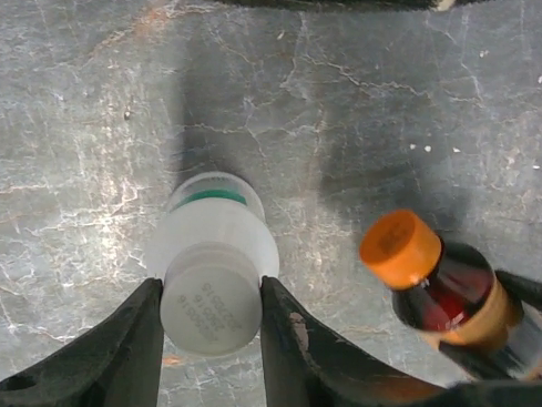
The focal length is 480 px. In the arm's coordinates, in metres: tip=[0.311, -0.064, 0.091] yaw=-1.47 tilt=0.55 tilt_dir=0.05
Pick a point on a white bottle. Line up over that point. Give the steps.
White bottle: at (211, 252)
Where the gripper would land: (210, 286)
Offset right in the picture ≈ 0.000 m
Offset up in the picture ≈ 0.013 m
Picture right, in the arm's axes = (cos(yaw), sin(yaw)) = (cos(-1.47), sin(-1.47)) = (0.101, -0.995)
Picture up, in the arm's axes = (-sin(yaw), cos(yaw)) = (0.995, 0.101)
Move = offset right × picture right + offset up × picture up = 0.000 × (0.101, -0.995) + 0.013 × (0.995, 0.101) = (0.013, 0.001) m
Goal = tip + move = (0.311, -0.064) + (0.013, 0.001) = (0.324, -0.063) m
Distance to move = √(0.013² + 0.001²) = 0.013 m
Lined up before the move (within 0.02 m)? 0.013 < 0.02, so yes
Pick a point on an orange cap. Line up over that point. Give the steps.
Orange cap: at (400, 247)
Where the gripper would land: (210, 286)
Offset right in the picture ≈ 0.074 m
Offset up in the picture ≈ -0.001 m
Picture right, in the arm's axes = (cos(yaw), sin(yaw)) = (cos(-1.47), sin(-1.47)) = (0.101, -0.995)
Picture up, in the arm's axes = (-sin(yaw), cos(yaw)) = (0.995, 0.101)
Move = offset right × picture right + offset up × picture up = 0.074 × (0.101, -0.995) + (-0.001) × (0.995, 0.101) = (0.006, -0.074) m
Goal = tip + move = (0.311, -0.064) + (0.006, -0.074) = (0.317, -0.138) m
Distance to move = √(0.006² + (-0.074)²) = 0.074 m
Lined up before the move (within 0.02 m)? 0.074 ≥ 0.02, so no
